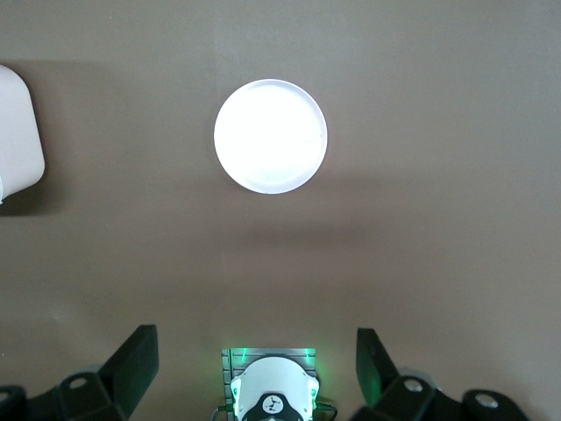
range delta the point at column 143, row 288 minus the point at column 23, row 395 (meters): 0.54
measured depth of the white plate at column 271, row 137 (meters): 0.57
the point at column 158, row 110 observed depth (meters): 0.56
